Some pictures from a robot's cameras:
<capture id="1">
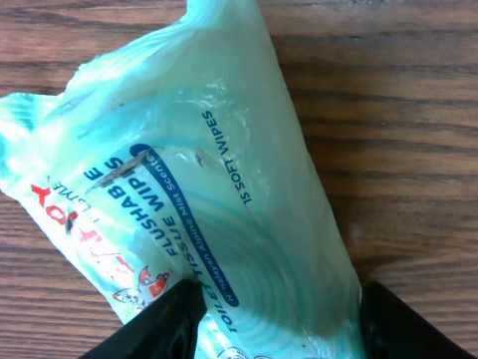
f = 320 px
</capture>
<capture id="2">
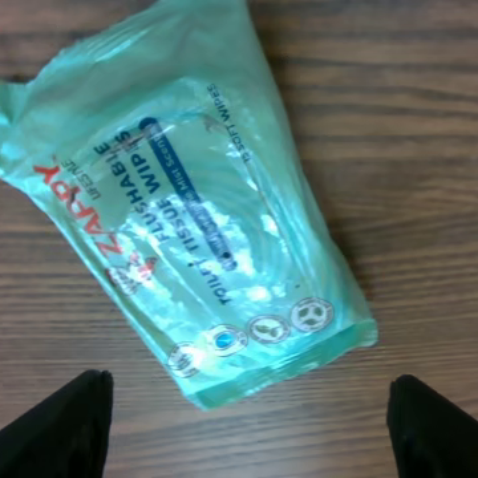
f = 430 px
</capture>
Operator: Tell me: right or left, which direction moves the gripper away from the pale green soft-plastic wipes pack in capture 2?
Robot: right
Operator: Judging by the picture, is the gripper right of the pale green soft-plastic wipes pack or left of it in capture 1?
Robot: right
